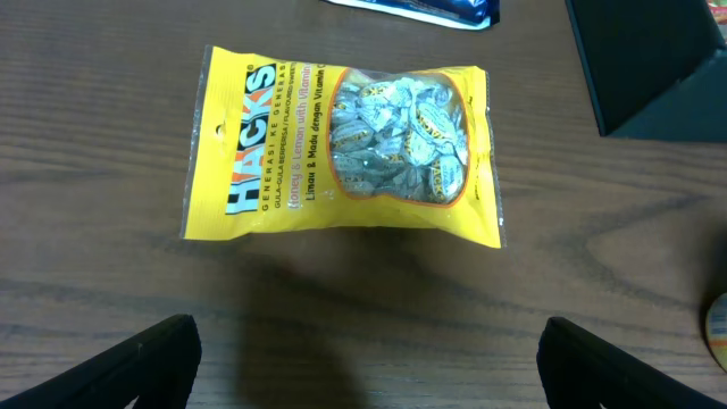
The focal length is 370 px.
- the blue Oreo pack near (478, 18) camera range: 26 cm
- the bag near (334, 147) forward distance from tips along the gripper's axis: 11 cm
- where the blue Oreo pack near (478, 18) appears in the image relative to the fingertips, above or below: Above
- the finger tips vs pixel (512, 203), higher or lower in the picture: Lower
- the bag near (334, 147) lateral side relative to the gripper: Left
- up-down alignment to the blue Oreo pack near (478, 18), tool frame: 8 cm up
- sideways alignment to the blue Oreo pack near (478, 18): 8 cm to the right
